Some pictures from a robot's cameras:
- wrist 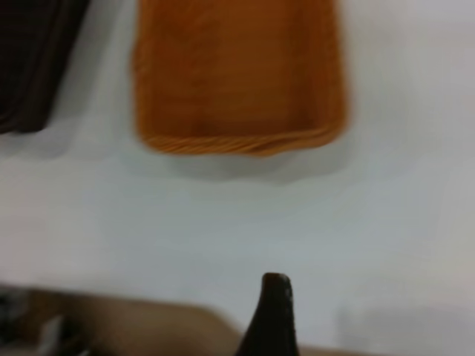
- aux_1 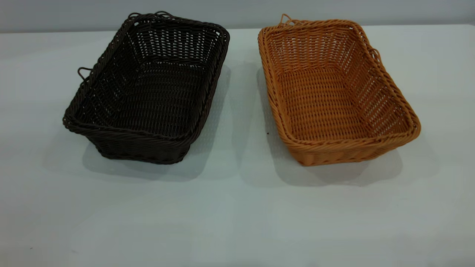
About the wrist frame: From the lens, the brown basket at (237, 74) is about 50.8cm away.
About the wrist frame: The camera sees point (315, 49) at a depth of 46.8cm.
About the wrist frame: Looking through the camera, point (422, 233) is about 42.4cm away.
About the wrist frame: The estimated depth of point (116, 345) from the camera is 46.5cm.
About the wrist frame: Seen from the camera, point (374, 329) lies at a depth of 41.3cm.
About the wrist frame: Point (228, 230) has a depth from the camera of 46.5cm.
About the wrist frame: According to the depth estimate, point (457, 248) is 41.4cm from the camera.
